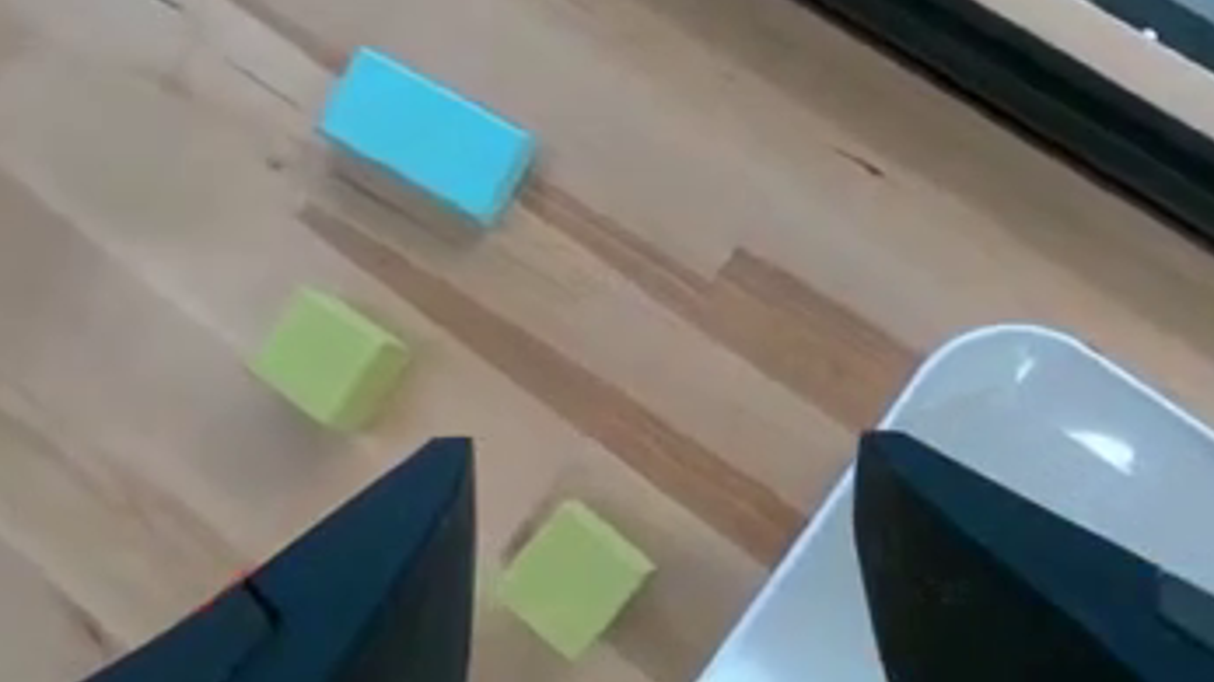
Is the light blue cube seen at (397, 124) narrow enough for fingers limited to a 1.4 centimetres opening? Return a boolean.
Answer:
False
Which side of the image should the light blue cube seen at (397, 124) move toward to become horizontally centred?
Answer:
Right
